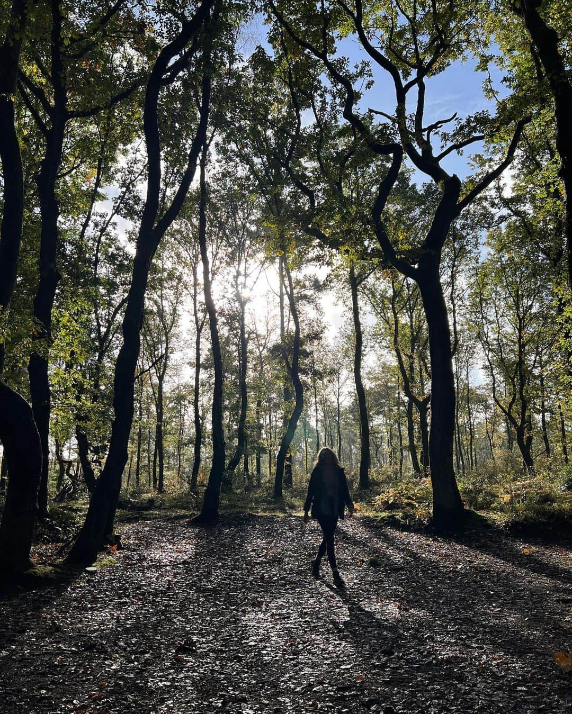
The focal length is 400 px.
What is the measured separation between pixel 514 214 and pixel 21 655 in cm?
2184

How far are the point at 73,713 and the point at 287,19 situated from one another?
16044 millimetres

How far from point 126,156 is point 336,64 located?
9.79 metres

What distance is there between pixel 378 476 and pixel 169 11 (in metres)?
26.2

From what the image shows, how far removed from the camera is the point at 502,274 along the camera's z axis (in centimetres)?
2512

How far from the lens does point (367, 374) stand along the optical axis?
3925cm

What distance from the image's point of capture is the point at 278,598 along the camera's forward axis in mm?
6289

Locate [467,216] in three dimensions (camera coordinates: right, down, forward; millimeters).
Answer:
(10379, -8038, 23062)

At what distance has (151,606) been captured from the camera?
6016mm

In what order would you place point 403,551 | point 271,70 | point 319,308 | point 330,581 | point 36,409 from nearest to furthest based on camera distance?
point 330,581, point 403,551, point 36,409, point 271,70, point 319,308

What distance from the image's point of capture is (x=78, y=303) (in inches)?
500

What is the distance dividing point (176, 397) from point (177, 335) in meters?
5.31

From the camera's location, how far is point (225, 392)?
1174 inches

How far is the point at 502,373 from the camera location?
3108cm

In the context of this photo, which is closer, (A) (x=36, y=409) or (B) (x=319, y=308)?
(A) (x=36, y=409)

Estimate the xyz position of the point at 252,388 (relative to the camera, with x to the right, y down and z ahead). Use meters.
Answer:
(-2.47, 2.34, 29.73)

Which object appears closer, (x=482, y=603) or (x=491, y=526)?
(x=482, y=603)

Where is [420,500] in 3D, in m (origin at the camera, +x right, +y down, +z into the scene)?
(4.60, 4.91, 13.79)

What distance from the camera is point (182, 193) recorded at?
10.9m

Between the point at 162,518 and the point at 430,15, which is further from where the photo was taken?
the point at 162,518

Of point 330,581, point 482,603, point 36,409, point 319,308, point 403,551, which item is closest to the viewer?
point 482,603

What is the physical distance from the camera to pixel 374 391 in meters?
46.8

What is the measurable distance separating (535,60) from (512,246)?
10.8 m
